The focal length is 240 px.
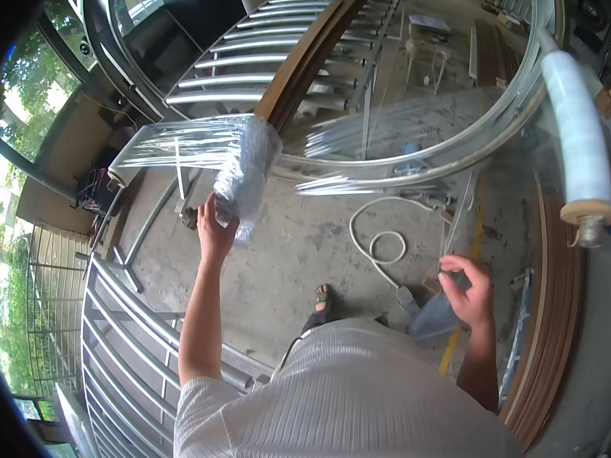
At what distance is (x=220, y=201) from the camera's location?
51.9 centimetres

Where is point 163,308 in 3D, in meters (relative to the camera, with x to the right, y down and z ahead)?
(-1.270, 0.698, 1.717)

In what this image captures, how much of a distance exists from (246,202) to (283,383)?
0.407 m

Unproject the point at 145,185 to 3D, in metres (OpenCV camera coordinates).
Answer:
(-1.730, -0.447, 2.064)

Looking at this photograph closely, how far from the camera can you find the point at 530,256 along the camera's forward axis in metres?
1.112

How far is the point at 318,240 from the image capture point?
1552 mm

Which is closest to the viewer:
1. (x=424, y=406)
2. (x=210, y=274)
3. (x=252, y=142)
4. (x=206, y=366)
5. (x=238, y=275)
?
(x=424, y=406)

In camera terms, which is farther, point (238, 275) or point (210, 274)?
point (238, 275)

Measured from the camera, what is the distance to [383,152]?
1.626m

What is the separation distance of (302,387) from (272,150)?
53.3cm

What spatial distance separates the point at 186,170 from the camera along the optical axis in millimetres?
1585

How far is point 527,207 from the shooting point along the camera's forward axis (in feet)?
3.981

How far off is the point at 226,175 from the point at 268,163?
4.58 inches

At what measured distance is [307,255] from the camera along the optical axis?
154.0 centimetres

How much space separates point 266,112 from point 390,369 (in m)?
0.611

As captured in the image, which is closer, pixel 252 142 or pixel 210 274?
pixel 210 274

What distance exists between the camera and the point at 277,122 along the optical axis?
0.587 meters

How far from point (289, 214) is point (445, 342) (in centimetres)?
138.6

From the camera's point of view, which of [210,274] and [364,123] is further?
[364,123]

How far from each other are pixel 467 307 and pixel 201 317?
1.489 ft

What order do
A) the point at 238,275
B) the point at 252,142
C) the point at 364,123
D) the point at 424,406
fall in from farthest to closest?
1. the point at 238,275
2. the point at 364,123
3. the point at 252,142
4. the point at 424,406

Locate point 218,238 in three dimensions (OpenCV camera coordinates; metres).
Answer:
(-0.184, 0.020, 0.472)

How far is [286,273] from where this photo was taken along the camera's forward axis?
1.537 meters
